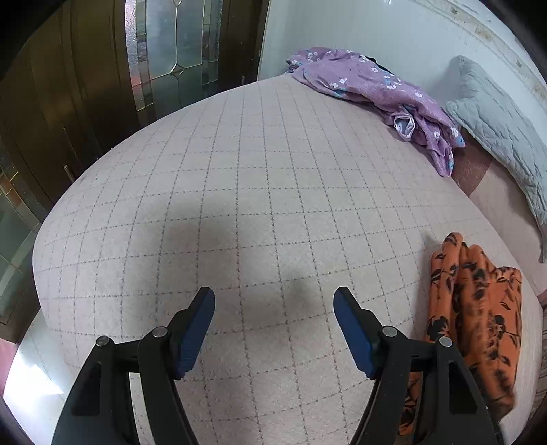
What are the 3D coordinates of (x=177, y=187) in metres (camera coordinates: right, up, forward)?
(-0.105, 0.053, 0.208)

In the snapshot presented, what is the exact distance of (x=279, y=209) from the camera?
213mm

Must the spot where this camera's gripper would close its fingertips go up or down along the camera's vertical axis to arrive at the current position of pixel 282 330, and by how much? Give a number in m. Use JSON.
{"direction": "down", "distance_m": 0.039}

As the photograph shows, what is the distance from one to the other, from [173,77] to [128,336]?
2.388ft

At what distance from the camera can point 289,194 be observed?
22.6 cm

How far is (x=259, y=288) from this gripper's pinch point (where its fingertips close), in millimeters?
38

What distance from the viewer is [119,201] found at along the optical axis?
0.188 meters

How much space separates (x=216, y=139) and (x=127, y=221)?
16.2cm

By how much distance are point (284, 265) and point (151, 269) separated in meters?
0.117

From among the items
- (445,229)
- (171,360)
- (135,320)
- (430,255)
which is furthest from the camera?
(445,229)

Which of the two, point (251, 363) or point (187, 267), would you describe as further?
point (187, 267)

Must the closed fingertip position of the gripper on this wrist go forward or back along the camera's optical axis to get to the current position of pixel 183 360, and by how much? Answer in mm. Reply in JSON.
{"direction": "back", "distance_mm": 66}

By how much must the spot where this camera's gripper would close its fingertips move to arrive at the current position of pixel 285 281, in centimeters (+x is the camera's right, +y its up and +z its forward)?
(1.1, -0.4, 4.2)

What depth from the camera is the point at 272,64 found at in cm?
72.7

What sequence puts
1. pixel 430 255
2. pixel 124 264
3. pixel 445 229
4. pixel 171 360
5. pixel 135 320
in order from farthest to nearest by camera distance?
pixel 445 229 → pixel 430 255 → pixel 124 264 → pixel 135 320 → pixel 171 360

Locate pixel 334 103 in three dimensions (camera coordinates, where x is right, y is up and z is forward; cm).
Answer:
(13.4, 28.8, 38.1)

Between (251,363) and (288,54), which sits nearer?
(251,363)

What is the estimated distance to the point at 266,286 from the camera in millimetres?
168

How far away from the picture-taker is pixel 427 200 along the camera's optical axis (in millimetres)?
282

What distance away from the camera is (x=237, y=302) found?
0.157m

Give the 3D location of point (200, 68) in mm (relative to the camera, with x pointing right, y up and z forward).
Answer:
(-258, 593, 536)

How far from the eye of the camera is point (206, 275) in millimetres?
164

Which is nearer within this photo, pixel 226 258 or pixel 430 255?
pixel 226 258

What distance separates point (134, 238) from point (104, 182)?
11.3 centimetres

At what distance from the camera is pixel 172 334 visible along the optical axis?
0.233 ft

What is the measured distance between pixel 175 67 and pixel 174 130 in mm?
458

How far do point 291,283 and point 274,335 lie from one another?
4.6cm
